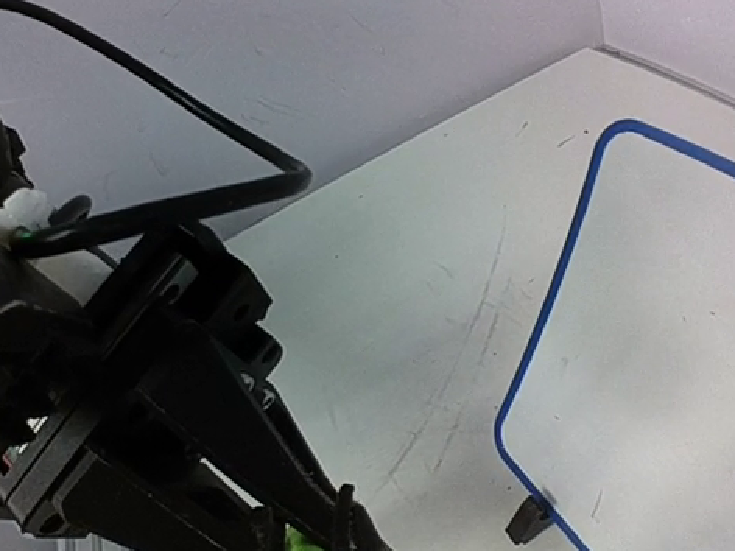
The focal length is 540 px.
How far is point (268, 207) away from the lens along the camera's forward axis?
2.086 ft

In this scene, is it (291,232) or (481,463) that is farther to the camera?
(291,232)

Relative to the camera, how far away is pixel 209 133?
22.65 inches

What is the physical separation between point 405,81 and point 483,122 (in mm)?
108

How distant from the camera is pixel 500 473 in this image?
1.096ft

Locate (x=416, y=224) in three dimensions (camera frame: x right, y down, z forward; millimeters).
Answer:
(50, -51, 540)

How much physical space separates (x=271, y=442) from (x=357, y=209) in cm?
48.6

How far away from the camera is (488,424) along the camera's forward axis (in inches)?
14.30

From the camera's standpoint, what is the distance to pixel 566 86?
638mm

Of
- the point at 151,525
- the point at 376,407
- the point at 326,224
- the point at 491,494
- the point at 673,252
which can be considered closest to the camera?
the point at 151,525

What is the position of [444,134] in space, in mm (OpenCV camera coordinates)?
(97, -173, 644)

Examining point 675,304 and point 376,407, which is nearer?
point 675,304

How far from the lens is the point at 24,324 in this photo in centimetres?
6.3

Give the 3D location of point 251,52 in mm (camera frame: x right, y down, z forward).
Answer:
(-123, -245, 542)

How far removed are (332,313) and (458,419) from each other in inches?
6.56

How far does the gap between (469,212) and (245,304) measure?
15.81 inches

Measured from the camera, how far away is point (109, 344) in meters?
0.119

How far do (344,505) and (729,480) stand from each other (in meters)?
0.192

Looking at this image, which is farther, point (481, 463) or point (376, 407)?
point (376, 407)

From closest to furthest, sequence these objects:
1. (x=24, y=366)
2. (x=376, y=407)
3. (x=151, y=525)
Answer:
(x=24, y=366), (x=151, y=525), (x=376, y=407)

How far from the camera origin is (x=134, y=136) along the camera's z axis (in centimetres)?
54.1

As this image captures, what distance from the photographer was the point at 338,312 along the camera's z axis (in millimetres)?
489

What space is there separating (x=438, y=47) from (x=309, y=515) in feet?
2.045
